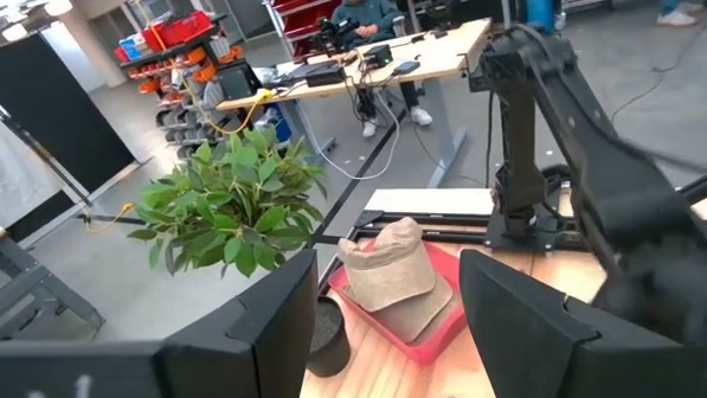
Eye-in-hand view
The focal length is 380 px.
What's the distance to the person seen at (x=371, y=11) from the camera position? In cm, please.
The person seen at (x=371, y=11) sits about 294.2 cm away.
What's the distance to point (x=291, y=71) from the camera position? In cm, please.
Point (x=291, y=71) sits about 288.1 cm away.
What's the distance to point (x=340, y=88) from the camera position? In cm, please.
Point (x=340, y=88) sits about 230.7 cm away.
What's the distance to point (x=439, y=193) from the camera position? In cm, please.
Point (x=439, y=193) sits about 98.0 cm away.
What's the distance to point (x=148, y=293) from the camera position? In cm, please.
Point (x=148, y=293) sits about 263.3 cm away.
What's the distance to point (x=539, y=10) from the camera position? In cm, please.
Point (x=539, y=10) sits about 392.1 cm away.
